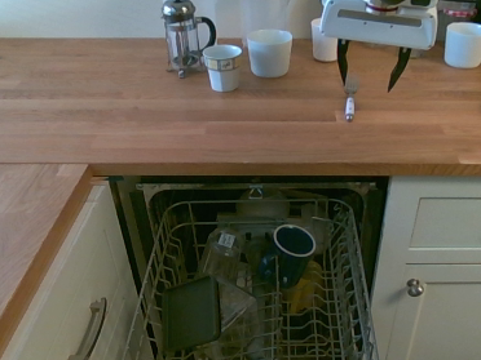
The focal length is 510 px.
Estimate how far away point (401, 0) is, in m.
0.691
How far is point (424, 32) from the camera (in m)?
0.862
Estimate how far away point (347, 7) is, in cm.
85.9
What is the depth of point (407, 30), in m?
0.865
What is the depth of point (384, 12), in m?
0.839
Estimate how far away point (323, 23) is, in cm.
88.8
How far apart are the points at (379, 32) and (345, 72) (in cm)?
10.2
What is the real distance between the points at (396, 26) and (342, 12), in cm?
9.5
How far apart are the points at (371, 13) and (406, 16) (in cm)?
5.7
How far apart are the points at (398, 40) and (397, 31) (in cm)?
1.6
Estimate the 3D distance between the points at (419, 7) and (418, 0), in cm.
1.1
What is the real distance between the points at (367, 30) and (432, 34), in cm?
10.7
